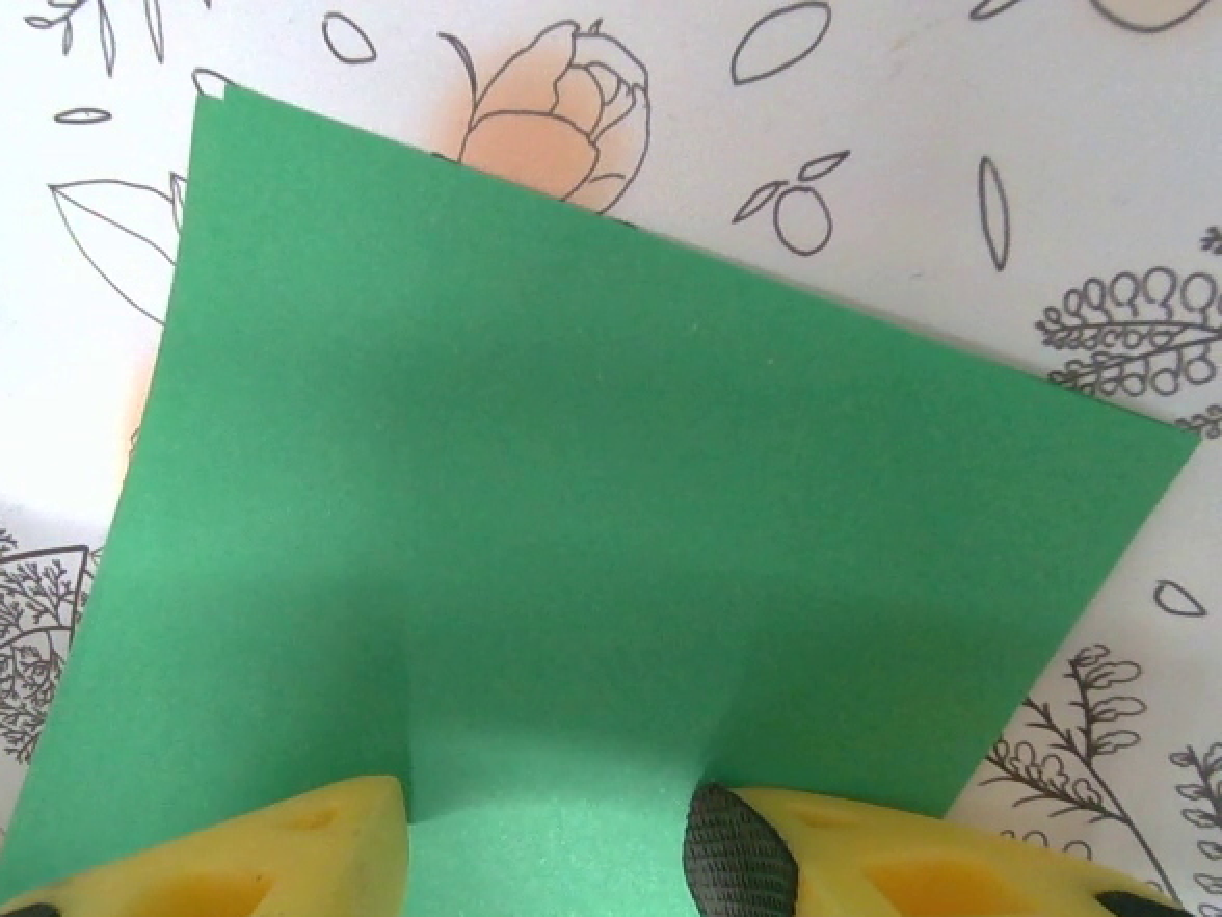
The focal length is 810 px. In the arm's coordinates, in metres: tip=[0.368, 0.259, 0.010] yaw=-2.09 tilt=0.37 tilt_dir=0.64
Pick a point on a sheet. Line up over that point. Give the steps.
Sheet: at (620, 416)
Going straight down, the gripper lands at: (573, 807)
Error right in the picture ~ 0.006 m
Error up in the picture ~ 0.046 m
Picture right, in the arm's axes = (cos(yaw), sin(yaw)) = (cos(-2.09), sin(-2.09)) = (-0.496, -0.868)
Picture up, in the arm's axes = (-sin(yaw), cos(yaw)) = (0.868, -0.496)
Move = error right * picture right + error up * picture up = 0.006 * (-0.496, -0.868) + 0.046 * (0.868, -0.496) = (0.037, -0.028) m
New position = tip + move = (0.368, 0.259) + (0.037, -0.028) = (0.405, 0.231) m
Length of the move = sqrt(0.037**2 + (-0.028)**2) = 0.046 m
Already lined up (within 0.02 m)? 0.046 >= 0.02, so no
